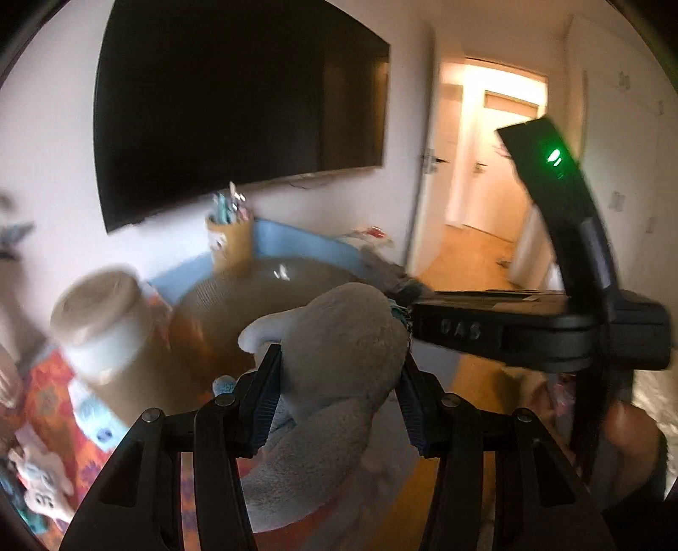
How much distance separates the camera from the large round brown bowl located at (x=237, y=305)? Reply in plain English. The distance between the lens and the large round brown bowl located at (x=237, y=305) is 35 centimeters.
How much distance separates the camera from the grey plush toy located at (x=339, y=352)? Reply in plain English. The distance between the lens and the grey plush toy located at (x=339, y=352) is 10 centimeters.
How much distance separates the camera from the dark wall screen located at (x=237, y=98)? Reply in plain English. The distance between the lens and the dark wall screen located at (x=237, y=98) is 35 centimeters.
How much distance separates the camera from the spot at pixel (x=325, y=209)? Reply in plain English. The distance between the lens and the spot at pixel (x=325, y=209) is 83 centimeters.
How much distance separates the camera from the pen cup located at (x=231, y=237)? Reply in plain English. The distance between the lens and the pen cup located at (x=231, y=237) is 44 centimeters.
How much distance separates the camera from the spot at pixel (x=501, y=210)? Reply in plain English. The distance between the lens and the spot at pixel (x=501, y=210) is 295 centimeters.
